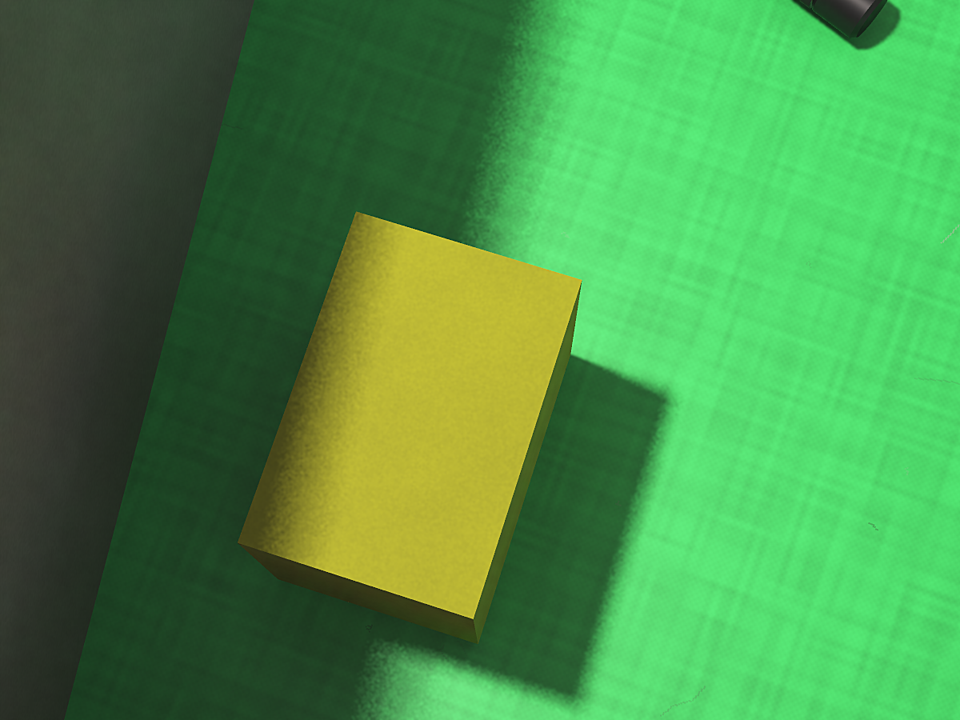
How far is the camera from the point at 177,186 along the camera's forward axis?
0.335m

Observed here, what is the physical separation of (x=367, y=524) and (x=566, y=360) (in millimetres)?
69

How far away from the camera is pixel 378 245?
299 millimetres

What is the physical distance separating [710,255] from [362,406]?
96mm

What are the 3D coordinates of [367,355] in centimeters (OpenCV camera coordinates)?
(-2.0, -0.1, 29.4)

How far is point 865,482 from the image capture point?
0.340 metres

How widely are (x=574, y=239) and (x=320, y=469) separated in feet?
0.299

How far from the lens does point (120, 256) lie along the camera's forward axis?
30.6 centimetres

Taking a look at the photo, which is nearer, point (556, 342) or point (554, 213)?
point (556, 342)

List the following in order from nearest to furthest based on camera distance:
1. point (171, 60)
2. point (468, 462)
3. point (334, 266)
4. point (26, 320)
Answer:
point (26, 320), point (468, 462), point (171, 60), point (334, 266)

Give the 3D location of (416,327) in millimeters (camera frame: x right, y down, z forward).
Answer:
(-11, -6, 295)

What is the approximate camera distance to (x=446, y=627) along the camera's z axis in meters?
0.318

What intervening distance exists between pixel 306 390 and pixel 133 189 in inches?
2.00

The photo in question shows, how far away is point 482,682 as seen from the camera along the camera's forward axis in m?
0.332

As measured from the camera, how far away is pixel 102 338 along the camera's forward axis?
1.002 feet

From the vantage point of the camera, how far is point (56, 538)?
0.302m

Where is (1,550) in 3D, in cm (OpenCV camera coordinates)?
(-7.8, 3.1, 27.3)

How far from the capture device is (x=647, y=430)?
0.343 metres

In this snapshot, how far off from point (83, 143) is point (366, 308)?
0.184 ft

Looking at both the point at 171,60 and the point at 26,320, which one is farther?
the point at 171,60

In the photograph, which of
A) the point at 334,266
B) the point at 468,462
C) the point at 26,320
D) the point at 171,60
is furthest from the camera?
the point at 334,266

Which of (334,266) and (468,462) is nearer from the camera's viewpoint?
(468,462)
